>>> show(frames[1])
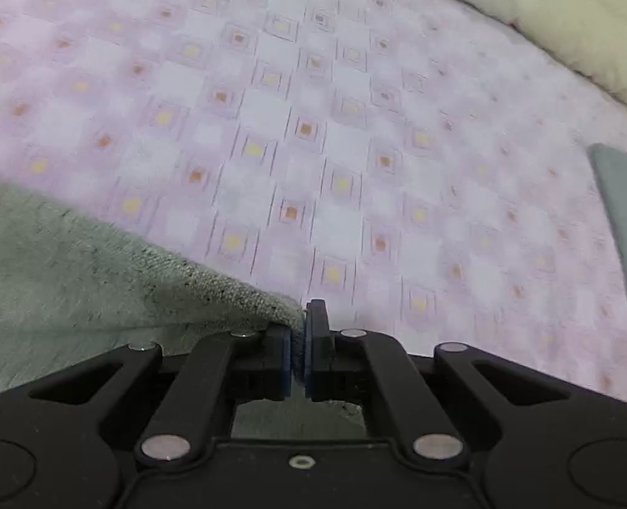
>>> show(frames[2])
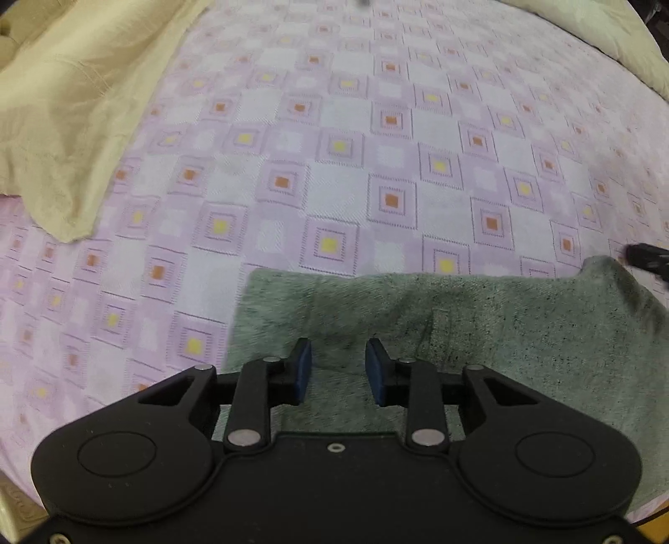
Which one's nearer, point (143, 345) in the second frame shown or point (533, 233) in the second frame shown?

point (143, 345) in the second frame shown

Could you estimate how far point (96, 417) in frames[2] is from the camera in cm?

5.5cm

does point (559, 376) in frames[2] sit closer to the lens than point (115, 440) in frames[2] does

no

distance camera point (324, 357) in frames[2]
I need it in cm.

16.3cm

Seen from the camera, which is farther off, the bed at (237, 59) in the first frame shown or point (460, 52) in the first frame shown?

point (460, 52) in the first frame shown

